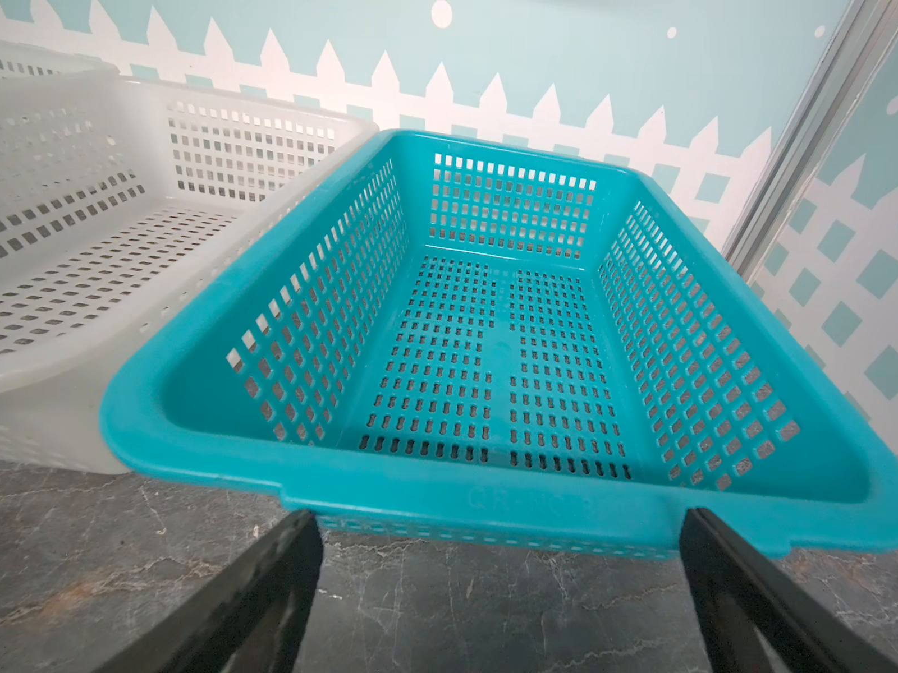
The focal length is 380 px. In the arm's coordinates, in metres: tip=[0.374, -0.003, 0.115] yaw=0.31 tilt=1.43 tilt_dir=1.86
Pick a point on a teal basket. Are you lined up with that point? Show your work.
Teal basket: at (484, 356)
Going straight down, the gripper lands at: (501, 544)
Gap right in the image ≈ -0.001 m
Gap up in the image ≈ 0.184 m
Image right, in the arm's axes = (cos(yaw), sin(yaw)) = (cos(0.31), sin(0.31)) = (0.952, 0.305)
Image up, in the arm's axes = (-sin(yaw), cos(yaw)) = (-0.305, 0.952)
Move = gap right × image right + gap up × image up = -0.001 × (0.952, 0.305) + 0.184 × (-0.305, 0.952) = (-0.057, 0.175) m
New position = tip + move = (0.374, -0.003) + (-0.057, 0.175) = (0.317, 0.172) m
Distance to move = √((-0.057)² + 0.175²) = 0.184 m
Lined up (within 0.02 m)? 0.184 ≥ 0.02, so no
